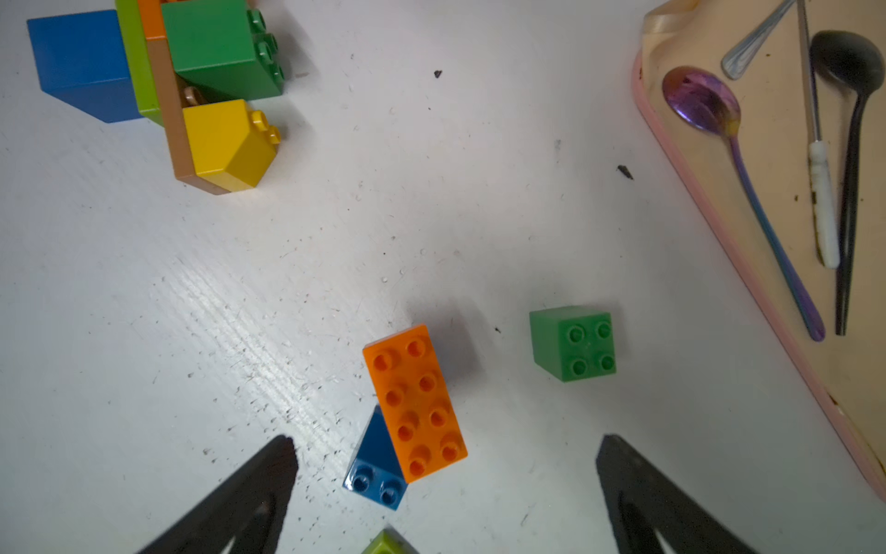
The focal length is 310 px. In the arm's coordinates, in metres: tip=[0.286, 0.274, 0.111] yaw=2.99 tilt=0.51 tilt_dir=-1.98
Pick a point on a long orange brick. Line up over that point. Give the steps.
Long orange brick: pixel (415, 403)
Spot straight below the gripper: (430, 393)
Offset right in the image: about -0.006 m
Offset up in the image: about -0.005 m
Image right, in the arm's axes = (cos(yaw), sin(yaw)) = (cos(2.99), sin(2.99)) = (-0.989, 0.151)
Image up, in the arm's axes = (-sin(yaw), cos(yaw)) = (-0.151, -0.989)
Move = offset right * image right + offset up * image up = -0.006 * (-0.989, 0.151) + (-0.005) * (-0.151, -0.989) = (0.007, 0.004) m
New position = tip + move = (0.286, 0.274) + (0.007, 0.004) = (0.293, 0.278) m
Distance to move = sqrt(0.007^2 + 0.004^2) = 0.008 m
Lined up before moving (within 0.02 m)? 0.008 < 0.02, so yes
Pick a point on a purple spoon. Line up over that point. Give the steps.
Purple spoon: pixel (699, 103)
Spot straight below the gripper: (430, 393)
Offset right in the image: about 0.182 m
Offset up in the image: about 0.160 m
Image right, in the arm's axes = (cos(yaw), sin(yaw)) = (cos(2.99), sin(2.99)) = (-0.989, 0.151)
Image up, in the arm's axes = (-sin(yaw), cos(yaw)) = (-0.151, -0.989)
Move = offset right * image right + offset up * image up = 0.182 * (-0.989, 0.151) + 0.160 * (-0.151, -0.989) = (-0.204, -0.131) m
New position = tip + move = (0.286, 0.274) + (-0.204, -0.131) = (0.082, 0.143) m
Distance to move = sqrt((-0.204)^2 + (-0.131)^2) = 0.242 m
Lined up before moving (within 0.02 m)? 0.242 >= 0.02, so no
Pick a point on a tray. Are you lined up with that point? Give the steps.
Tray: pixel (767, 201)
Spot straight below the gripper: (430, 393)
Offset right in the image: about 0.242 m
Offset up in the image: about 0.103 m
Image right, in the arm's axes = (cos(yaw), sin(yaw)) = (cos(2.99), sin(2.99)) = (-0.989, 0.151)
Image up, in the arm's axes = (-sin(yaw), cos(yaw)) = (-0.151, -0.989)
Move = offset right * image right + offset up * image up = 0.242 * (-0.989, 0.151) + 0.103 * (-0.151, -0.989) = (-0.255, -0.065) m
New position = tip + move = (0.286, 0.274) + (-0.255, -0.065) = (0.031, 0.209) m
Distance to move = sqrt((-0.255)^2 + (-0.065)^2) = 0.263 m
Lined up (within 0.02 m)? 0.263 >= 0.02, so no
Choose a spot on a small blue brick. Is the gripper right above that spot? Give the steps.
Small blue brick: pixel (376, 472)
Spot straight below the gripper: (430, 393)
Offset right in the image: about -0.026 m
Offset up in the image: about -0.046 m
Image right, in the arm's axes = (cos(yaw), sin(yaw)) = (cos(2.99), sin(2.99)) = (-0.989, 0.151)
Image up, in the arm's axes = (-sin(yaw), cos(yaw)) = (-0.151, -0.989)
Move = offset right * image right + offset up * image up = -0.026 * (-0.989, 0.151) + (-0.046) * (-0.151, -0.989) = (0.033, 0.042) m
New position = tip + move = (0.286, 0.274) + (0.033, 0.042) = (0.319, 0.316) m
Distance to move = sqrt(0.033^2 + 0.042^2) = 0.053 m
Lined up (within 0.02 m)? 0.053 >= 0.02, so no
